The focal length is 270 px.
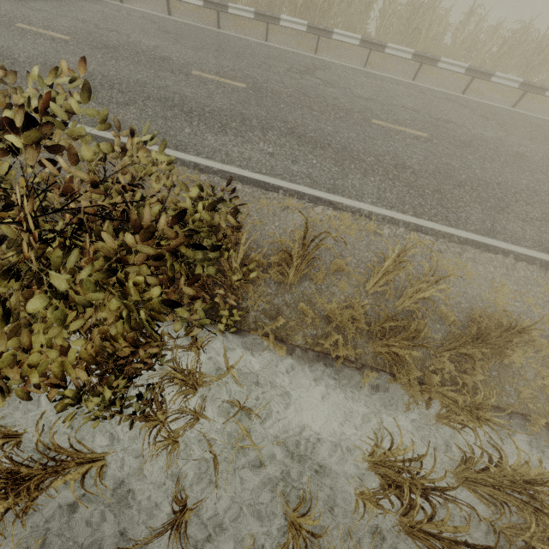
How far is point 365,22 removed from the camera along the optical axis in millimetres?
11531

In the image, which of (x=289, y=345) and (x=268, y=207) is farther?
(x=268, y=207)

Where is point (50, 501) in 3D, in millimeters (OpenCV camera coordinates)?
(-3160, 3196, 3867)

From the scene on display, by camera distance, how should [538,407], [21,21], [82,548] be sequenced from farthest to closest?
[21,21] > [538,407] > [82,548]

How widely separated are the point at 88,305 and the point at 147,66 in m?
9.46

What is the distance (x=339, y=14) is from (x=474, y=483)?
17352 millimetres

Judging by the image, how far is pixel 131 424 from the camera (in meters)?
3.98

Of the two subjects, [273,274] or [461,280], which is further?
[461,280]

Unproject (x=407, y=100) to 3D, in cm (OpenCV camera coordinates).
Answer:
(459, -602, 951)

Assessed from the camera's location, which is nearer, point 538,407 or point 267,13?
point 538,407

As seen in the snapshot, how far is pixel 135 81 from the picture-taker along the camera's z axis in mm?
8055

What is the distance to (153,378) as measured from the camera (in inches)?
191

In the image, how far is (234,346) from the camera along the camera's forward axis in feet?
17.1

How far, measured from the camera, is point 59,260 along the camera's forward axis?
207 cm

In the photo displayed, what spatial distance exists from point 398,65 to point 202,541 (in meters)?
15.8

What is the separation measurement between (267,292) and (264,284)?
0.20 meters

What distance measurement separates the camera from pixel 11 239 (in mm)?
2920

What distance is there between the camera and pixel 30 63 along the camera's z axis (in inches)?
310

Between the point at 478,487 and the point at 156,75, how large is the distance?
1210 centimetres

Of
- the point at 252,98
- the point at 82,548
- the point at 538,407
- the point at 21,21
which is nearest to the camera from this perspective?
the point at 82,548

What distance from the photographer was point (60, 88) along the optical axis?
284cm

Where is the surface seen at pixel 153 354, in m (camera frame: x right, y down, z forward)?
(-1.83, 1.22, 4.16)

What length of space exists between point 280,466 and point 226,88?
9.78 m
